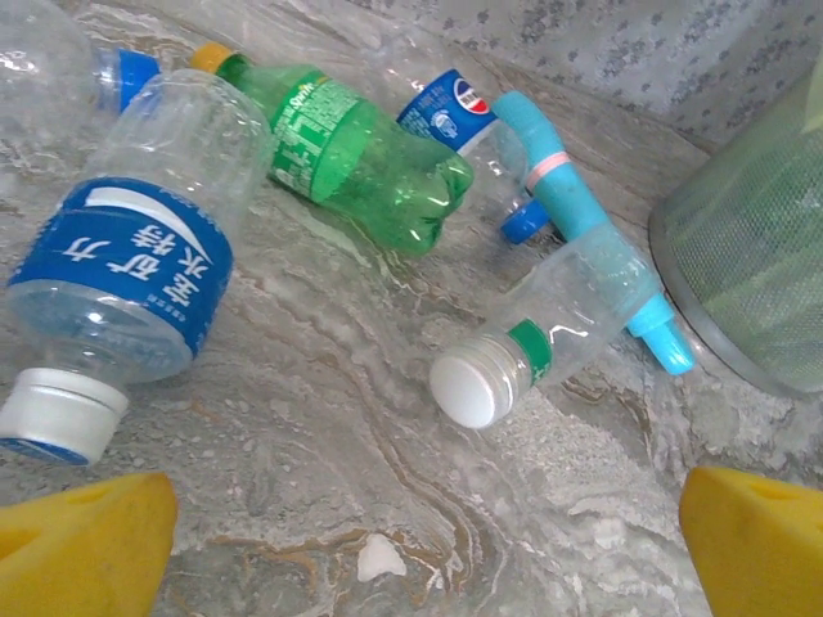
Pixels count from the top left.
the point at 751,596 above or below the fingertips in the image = Below.
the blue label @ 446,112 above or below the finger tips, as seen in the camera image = Above.
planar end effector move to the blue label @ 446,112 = 0.5 inches to the right and 1.9 inches up.
